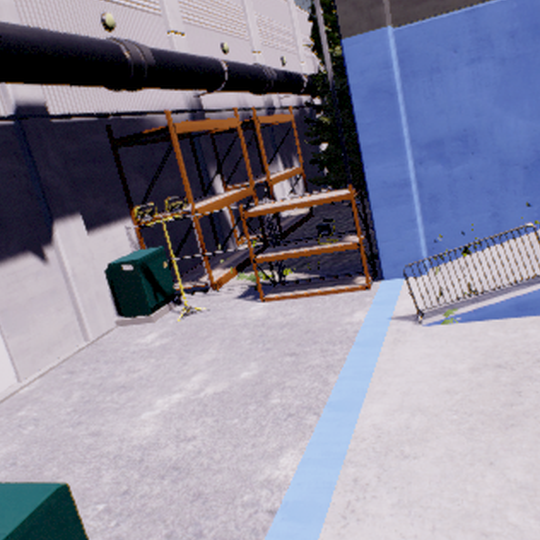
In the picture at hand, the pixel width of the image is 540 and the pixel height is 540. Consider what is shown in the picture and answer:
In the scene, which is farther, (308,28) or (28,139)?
(308,28)

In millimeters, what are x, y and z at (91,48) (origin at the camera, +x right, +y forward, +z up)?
(-3775, 11842, 4661)

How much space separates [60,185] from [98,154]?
204cm

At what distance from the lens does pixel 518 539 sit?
4220 mm

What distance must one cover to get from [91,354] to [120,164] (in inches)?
215

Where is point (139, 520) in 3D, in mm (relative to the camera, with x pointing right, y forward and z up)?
(-1367, 5654, -2633)

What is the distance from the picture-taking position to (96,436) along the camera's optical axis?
308 inches

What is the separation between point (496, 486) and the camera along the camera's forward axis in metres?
4.87

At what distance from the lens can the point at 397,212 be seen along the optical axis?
11.6 metres

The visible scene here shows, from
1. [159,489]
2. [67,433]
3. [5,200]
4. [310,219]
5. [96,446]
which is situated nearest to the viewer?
[159,489]

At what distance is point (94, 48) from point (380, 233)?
728cm

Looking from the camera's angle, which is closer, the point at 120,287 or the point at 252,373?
the point at 252,373

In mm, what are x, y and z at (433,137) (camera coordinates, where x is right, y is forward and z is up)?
(3392, 11407, 2724)

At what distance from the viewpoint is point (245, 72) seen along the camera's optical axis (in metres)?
20.0

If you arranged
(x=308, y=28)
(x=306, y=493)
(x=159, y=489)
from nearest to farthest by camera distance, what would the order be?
(x=306, y=493)
(x=159, y=489)
(x=308, y=28)

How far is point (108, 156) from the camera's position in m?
14.4

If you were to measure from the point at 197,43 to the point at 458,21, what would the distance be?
472 inches

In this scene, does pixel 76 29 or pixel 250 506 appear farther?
pixel 76 29

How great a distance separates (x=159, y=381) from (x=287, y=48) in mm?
26132

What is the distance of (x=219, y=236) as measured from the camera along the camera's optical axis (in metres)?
19.7

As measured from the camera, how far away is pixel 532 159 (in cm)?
1093

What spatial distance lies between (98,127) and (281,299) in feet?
21.6

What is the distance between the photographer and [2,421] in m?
9.18
